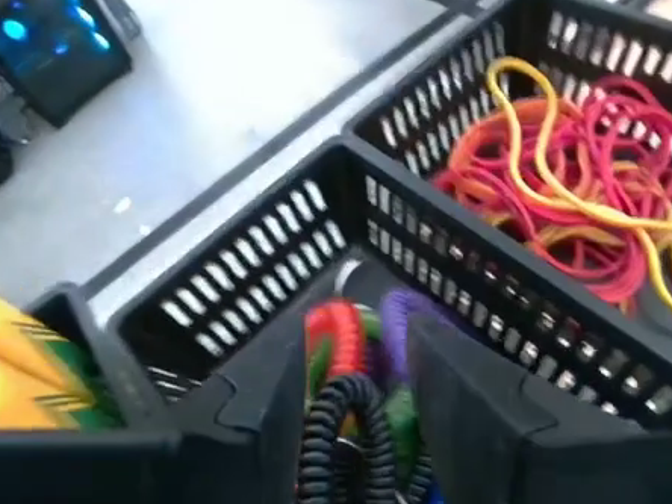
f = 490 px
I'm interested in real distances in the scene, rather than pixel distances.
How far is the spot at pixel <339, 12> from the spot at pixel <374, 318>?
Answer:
2.17 m.
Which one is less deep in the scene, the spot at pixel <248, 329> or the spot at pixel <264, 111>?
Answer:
The spot at pixel <248, 329>.
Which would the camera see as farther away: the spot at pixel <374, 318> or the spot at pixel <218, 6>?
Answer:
The spot at pixel <218, 6>.
